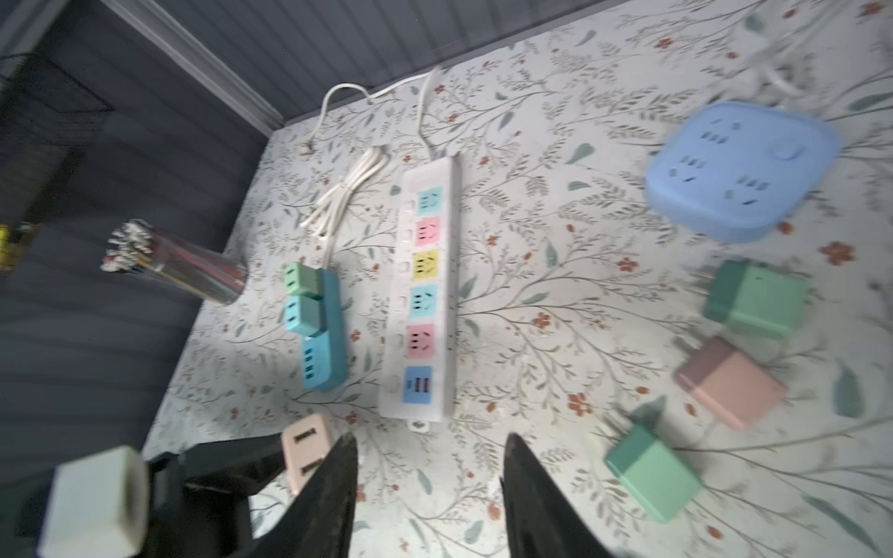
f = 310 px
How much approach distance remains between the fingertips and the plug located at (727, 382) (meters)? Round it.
Ignoring sideways offset, the plug located at (727, 382) is ahead of the fingertips along the gripper's pointing direction by 0.09 m.
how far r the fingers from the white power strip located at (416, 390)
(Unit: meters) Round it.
The straight-line distance between the gripper tips and the white power strip located at (416, 390) is 0.23 m.
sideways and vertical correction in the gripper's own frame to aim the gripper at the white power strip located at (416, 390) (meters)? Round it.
In the end effector's frame, pointing the fingers straight at the white power strip located at (416, 390) calls for a shift of 0.01 m to the left and 0.16 m down.
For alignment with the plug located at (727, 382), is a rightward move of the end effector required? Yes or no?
Yes
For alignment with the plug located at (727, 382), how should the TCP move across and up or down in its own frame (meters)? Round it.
In gripper coordinates, pointing the fingers straight at the plug located at (727, 382) calls for a shift of 0.20 m to the right and 0.07 m down.
